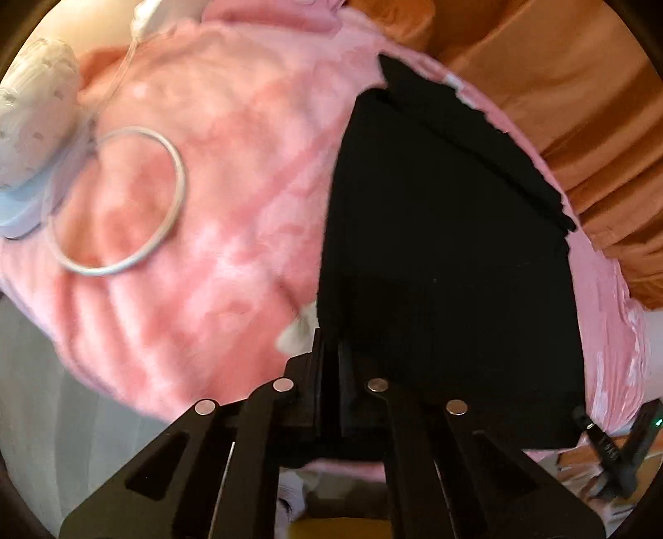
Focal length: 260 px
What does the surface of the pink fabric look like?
Soft and fuzzy, with mottled shading
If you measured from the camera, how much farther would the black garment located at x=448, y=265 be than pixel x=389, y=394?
11.0 centimetres
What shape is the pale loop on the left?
A round ring
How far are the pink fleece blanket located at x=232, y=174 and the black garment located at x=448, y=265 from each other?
17.0 centimetres
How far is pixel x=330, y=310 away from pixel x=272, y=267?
4.2 centimetres
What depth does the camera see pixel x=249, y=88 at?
18.7 centimetres
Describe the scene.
A black piece of cloth lies on a soft pink blanket, with the dark jaws of a gripper reaching in from the bottom. A pale ring-shaped loop and a white, textured object are on the left. Orange-brown fabric hangs in folds at the upper right.
